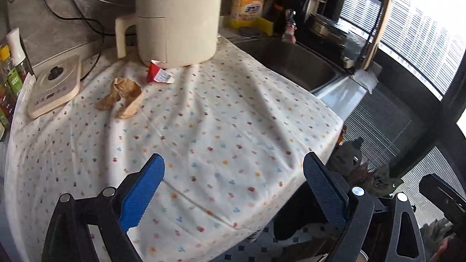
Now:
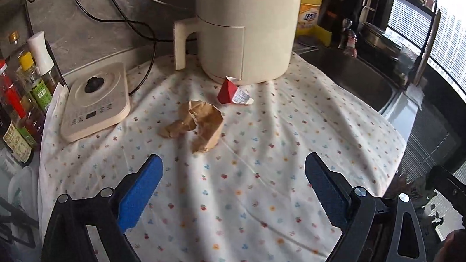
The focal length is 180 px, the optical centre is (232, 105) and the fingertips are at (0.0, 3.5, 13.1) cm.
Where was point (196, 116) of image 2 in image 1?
[122, 90]
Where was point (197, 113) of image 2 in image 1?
[122, 88]
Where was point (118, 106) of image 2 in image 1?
[71, 87]
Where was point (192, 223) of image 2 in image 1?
[105, 172]
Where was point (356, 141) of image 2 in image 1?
[271, 114]
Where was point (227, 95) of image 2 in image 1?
[151, 75]
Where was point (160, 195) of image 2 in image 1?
[88, 152]
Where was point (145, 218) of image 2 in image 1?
[76, 170]
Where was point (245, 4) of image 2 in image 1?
out of view
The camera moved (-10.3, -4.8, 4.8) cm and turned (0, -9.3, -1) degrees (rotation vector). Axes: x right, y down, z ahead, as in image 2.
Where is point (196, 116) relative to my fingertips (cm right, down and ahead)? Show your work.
In image 1: (122, 90)
Lens distortion: too large to triangulate
Depth ≈ 28.2 cm
Right of the camera ≈ -5.8 cm
Down from the camera ≈ 1.8 cm
Offset = (right, down, depth) - fingertips = (-5.8, 1.8, 28.2) - (0.0, 3.5, 13.1) = (-5.8, -1.7, 15.1) cm
Is that point where the fingertips would close? no
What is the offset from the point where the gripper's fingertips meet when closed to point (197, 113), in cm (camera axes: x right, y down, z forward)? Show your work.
In image 1: (122, 88)
Lens distortion: too large to triangulate
Depth ≈ 27.7 cm
Right of the camera = (x - centre x) * depth / focal length = (197 - 232) * 27.7 / 180 = -5.4 cm
Down from the camera = (y - centre y) * depth / focal length = (113 - 105) * 27.7 / 180 = 1.2 cm
Offset = (right, down, depth) - fingertips = (-5.4, 1.2, 27.7) - (0.0, 3.5, 13.1) = (-5.4, -2.3, 14.6) cm
Is that point where the fingertips would close? no
